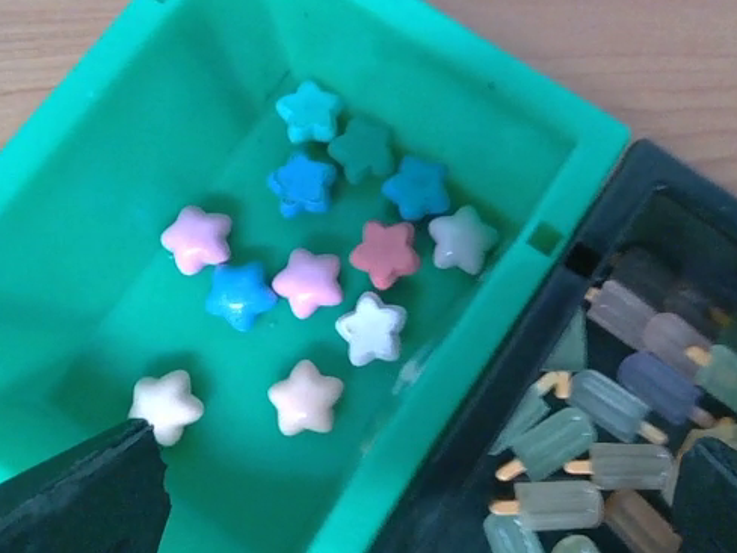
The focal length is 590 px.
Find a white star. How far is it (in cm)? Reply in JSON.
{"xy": [163, 401], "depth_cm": 19.0}
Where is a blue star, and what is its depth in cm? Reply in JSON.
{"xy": [240, 295], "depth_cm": 19.8}
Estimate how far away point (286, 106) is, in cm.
20.8
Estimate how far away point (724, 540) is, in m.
0.076
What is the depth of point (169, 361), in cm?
20.2
